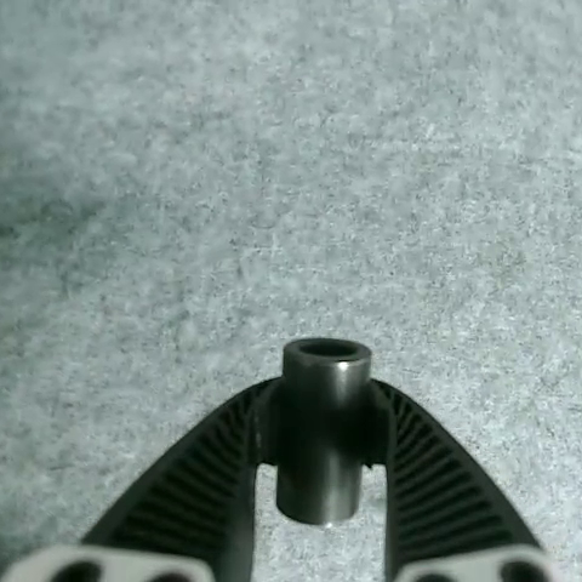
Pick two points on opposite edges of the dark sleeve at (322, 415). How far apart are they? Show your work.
Physical size ≈ 4.1 cm
Edge pixels: (319, 524), (325, 339)
Apparent size = √((325 − 319)² + (524 − 339)²) = 185 px
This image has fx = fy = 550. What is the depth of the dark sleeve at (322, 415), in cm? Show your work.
Depth = focal length × physical size / apparent size = 550 × 4.1 / 185 = 12.2 cm
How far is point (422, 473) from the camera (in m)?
0.097
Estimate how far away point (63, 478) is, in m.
0.218
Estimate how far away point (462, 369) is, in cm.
26.6
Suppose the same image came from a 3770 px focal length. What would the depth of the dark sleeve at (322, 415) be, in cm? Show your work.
Depth = focal length × physical size / apparent size = 3770 × 4.1 / 185 = 83.6 cm
